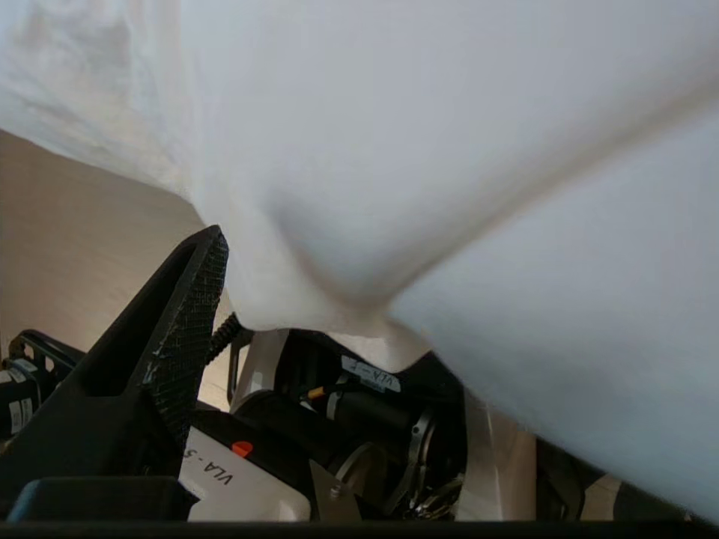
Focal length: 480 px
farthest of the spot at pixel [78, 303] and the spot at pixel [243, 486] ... spot at pixel [78, 303]
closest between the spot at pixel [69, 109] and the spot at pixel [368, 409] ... spot at pixel [69, 109]
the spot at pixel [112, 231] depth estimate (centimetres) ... 135.2
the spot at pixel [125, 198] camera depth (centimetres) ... 129.5
